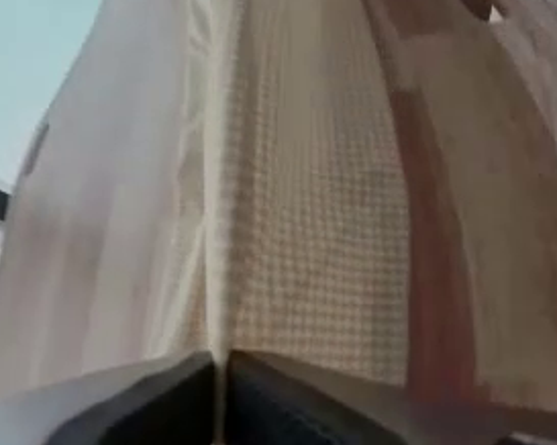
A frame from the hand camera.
Q1. Give the 3D distance separating the surface at column 351, row 170 and the surface at column 449, row 205. In mm, please.
A1. Approx. 67 mm.

Q2. What's the depth of the surface at column 351, row 170 in this frame? In mm, please.
A2. Approx. 193 mm.

Q3. Which of these two is further from the camera: the surface at column 78, row 254, the surface at column 125, row 92?
A3. The surface at column 125, row 92.

Q4. Please compare the surface at column 19, row 1 and the surface at column 398, row 188 and say which is nearer to the camera.
A4. The surface at column 398, row 188.

Q5. Need the farther of the surface at column 449, row 205 and the surface at column 60, row 174 from the camera.
A5. The surface at column 60, row 174.

Q6. distance from the surface at column 60, row 174 to the surface at column 125, row 92? In mm, please.
A6. Approx. 161 mm.

Q7. Find the real distance, not the image one, between the surface at column 19, row 1 and the surface at column 398, row 188. In mm, please.
A7. Approx. 1287 mm.

